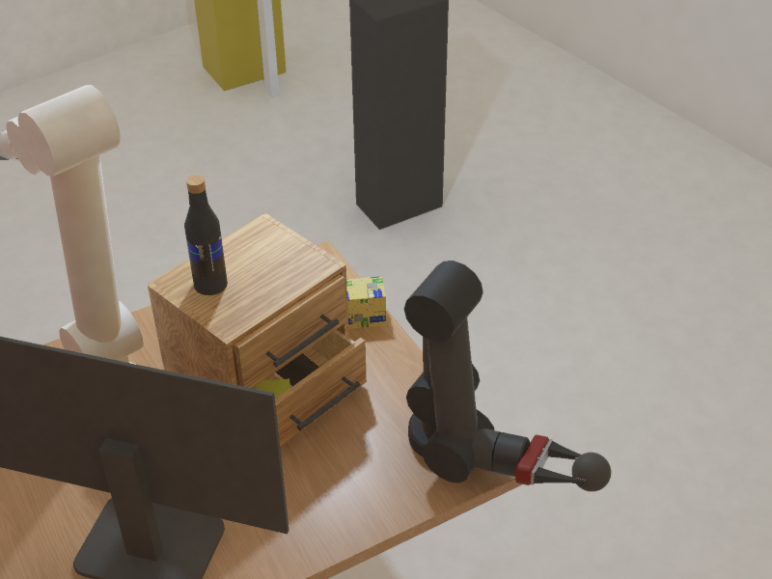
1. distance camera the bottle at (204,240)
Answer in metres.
about 1.97 meters
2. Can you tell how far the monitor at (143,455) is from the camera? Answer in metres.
about 1.79 meters
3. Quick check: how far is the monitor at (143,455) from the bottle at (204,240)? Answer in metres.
about 0.39 meters
